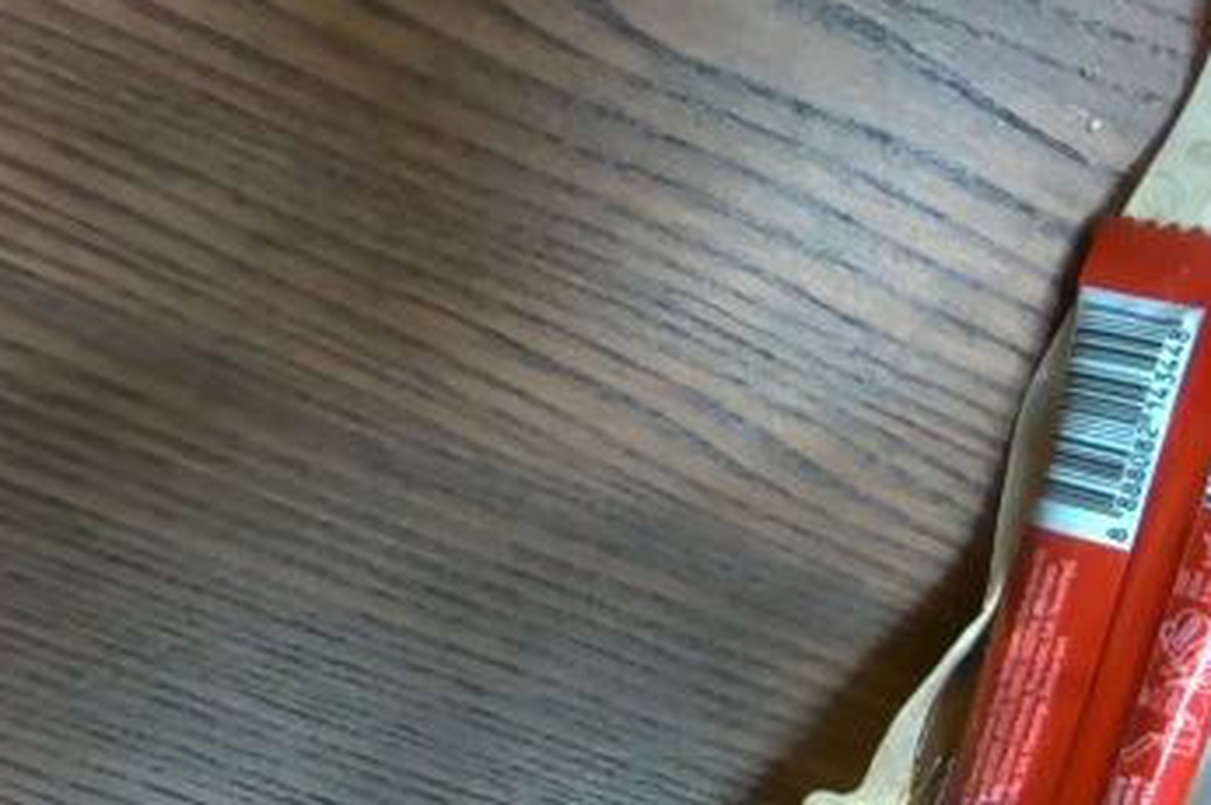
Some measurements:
Input: I'm curious how wide the barcode near (1132, 334) is. Report lengths in millimetres. Format: JSON
Output: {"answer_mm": 13}
Input: wondering how long the barcode near (1132, 334) is
Report lengths in millimetres. Format: JSON
Output: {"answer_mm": 33}
